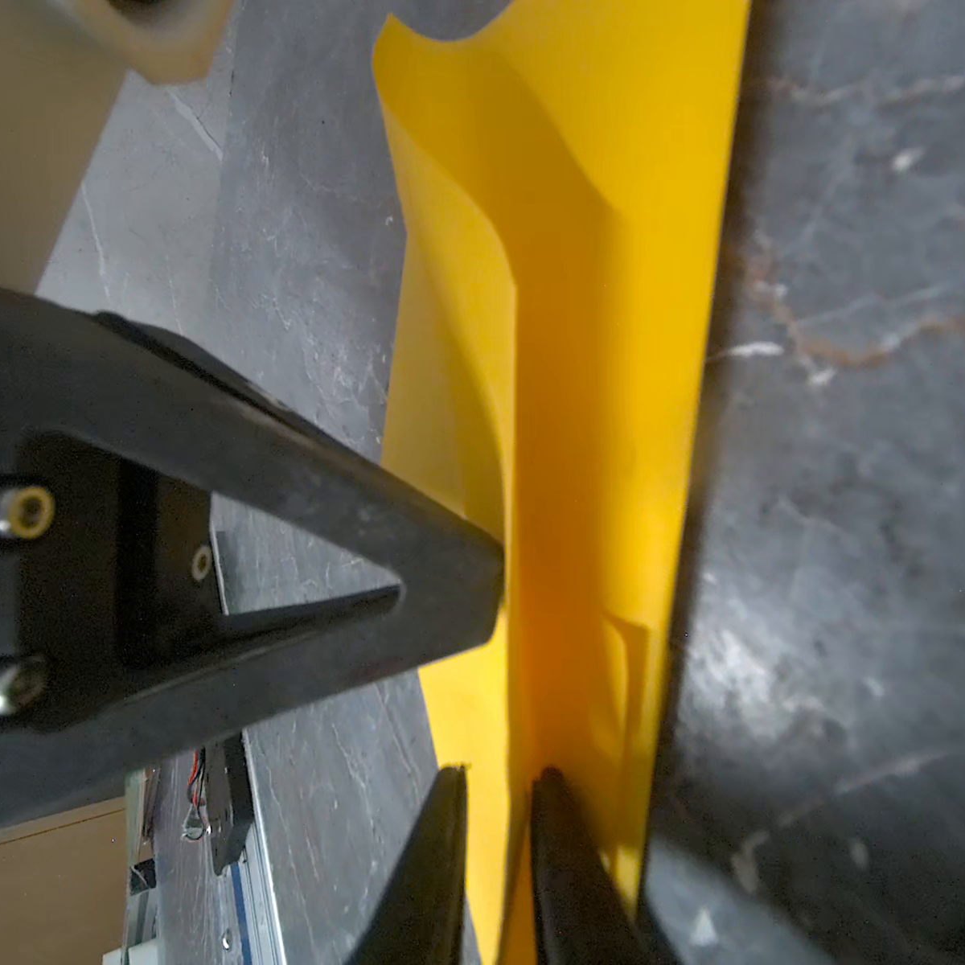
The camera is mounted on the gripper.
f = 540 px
quick check: the thin bright yellow paper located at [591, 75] left or right of the tool tip
Answer: Right, no doubt.
How far past the fingertips, in the pointing direction, is the thin bright yellow paper, in centimeters? Roughly is fine.
Answer: Estimated 4 cm.
